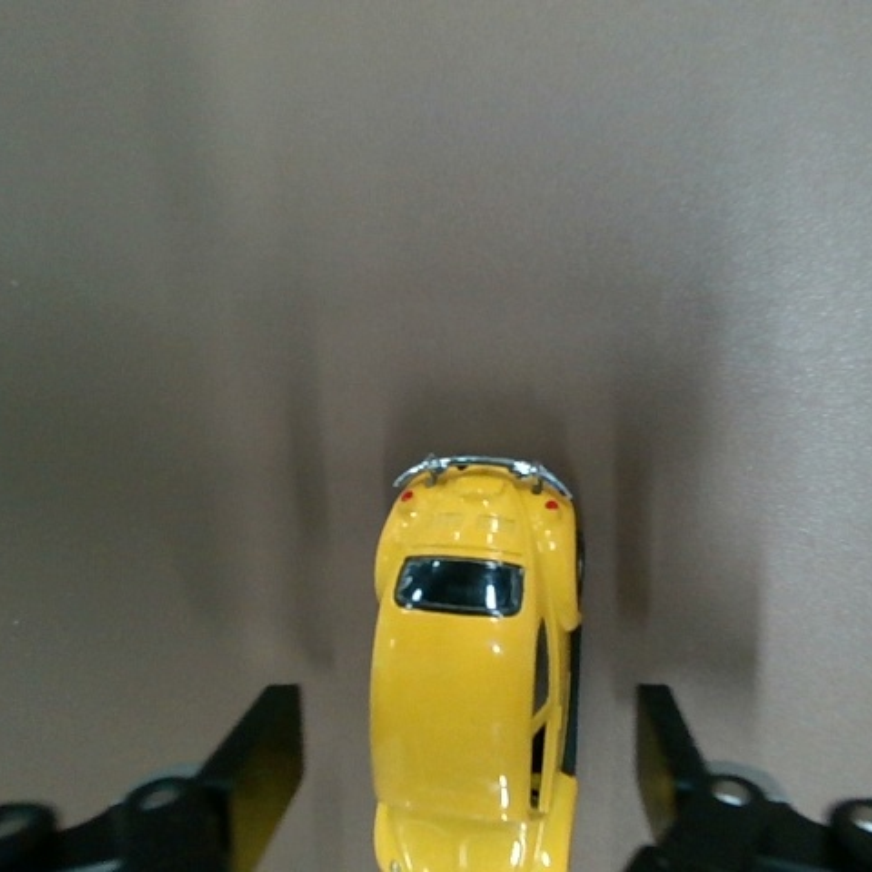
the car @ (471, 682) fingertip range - 1.1 inches
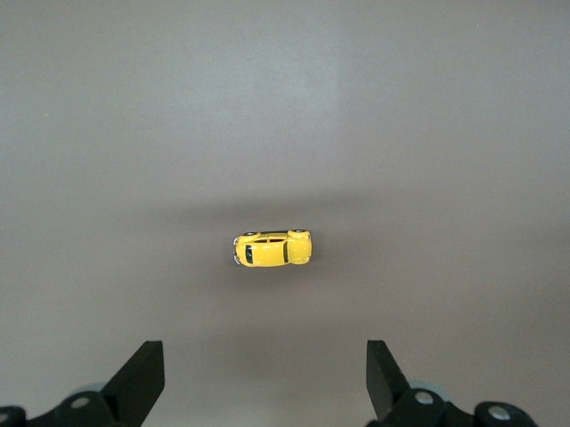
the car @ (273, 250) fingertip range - 11.8 inches
